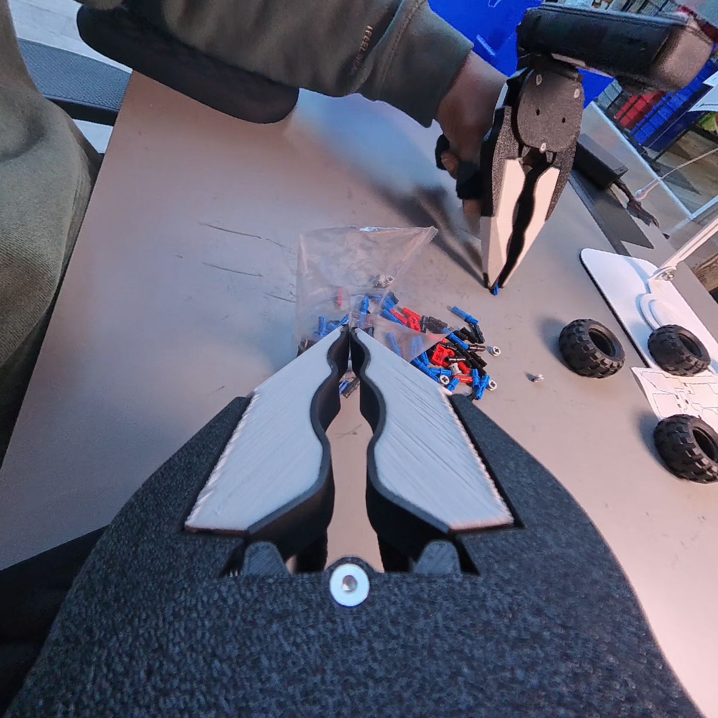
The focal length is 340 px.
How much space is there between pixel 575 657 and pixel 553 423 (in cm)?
25.2

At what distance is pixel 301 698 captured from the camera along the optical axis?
0.132ft

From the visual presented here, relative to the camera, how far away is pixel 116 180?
23.1cm

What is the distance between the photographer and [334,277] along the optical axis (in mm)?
146

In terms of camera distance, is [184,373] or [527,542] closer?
[527,542]

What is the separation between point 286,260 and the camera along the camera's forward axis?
0.25m

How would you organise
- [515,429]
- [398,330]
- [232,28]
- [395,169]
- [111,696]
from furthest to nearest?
[395,169], [232,28], [515,429], [398,330], [111,696]

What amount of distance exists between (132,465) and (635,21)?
0.35 meters

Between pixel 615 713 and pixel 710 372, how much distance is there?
0.50m

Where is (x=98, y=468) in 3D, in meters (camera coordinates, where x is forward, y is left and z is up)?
(0.148, 0.116, -0.049)

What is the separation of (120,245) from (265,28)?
227 millimetres

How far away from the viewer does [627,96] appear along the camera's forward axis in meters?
4.10

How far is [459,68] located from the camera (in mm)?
288

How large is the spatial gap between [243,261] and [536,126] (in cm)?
23.9

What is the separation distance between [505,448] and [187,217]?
250 mm

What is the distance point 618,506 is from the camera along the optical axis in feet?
0.81

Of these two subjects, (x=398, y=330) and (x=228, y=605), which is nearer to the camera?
(x=228, y=605)

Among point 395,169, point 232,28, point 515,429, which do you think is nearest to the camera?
point 515,429

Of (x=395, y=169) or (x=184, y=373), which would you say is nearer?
(x=184, y=373)

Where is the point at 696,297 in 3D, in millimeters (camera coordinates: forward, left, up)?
(495, -474, 87)

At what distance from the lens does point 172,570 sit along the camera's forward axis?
5.6 centimetres

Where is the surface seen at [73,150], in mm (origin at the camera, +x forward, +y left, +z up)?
(211, 178, 129)

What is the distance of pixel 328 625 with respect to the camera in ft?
0.15
